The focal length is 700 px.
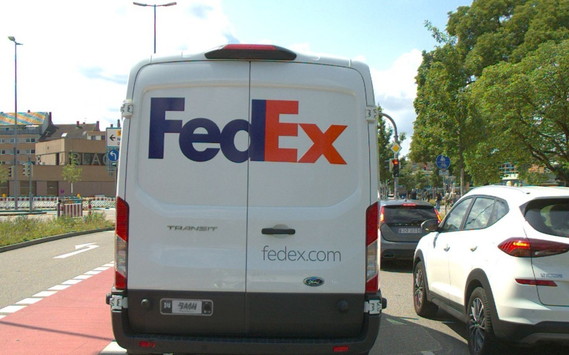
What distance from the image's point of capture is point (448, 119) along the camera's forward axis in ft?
66.3

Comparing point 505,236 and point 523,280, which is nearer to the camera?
point 523,280

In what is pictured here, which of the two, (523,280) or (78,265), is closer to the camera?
(523,280)

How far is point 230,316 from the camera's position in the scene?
4.90 metres

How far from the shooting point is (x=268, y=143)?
4.95 meters

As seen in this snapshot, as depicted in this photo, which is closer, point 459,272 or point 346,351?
point 346,351

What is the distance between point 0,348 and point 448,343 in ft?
15.0

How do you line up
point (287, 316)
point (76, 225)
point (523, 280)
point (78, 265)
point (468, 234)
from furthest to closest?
1. point (76, 225)
2. point (78, 265)
3. point (468, 234)
4. point (523, 280)
5. point (287, 316)

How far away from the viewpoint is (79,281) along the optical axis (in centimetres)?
1185

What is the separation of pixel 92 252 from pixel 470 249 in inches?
492

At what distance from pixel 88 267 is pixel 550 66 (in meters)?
27.3

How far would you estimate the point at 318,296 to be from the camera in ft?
15.8

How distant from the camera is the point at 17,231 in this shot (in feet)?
70.0

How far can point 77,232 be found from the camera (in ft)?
77.0

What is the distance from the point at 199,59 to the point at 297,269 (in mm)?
1606

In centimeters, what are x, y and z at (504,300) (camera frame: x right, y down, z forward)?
(193, 104, 613)

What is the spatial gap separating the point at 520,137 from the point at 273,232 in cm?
3025

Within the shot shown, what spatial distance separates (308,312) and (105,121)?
30710mm

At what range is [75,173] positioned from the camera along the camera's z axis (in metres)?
73.2

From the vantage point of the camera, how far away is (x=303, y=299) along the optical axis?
190 inches

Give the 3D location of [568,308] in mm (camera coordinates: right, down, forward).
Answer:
(2364, 1042, 5822)

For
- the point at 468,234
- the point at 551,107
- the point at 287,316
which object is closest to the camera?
the point at 287,316

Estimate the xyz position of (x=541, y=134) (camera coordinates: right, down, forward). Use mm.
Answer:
(11850, -1879, 32418)
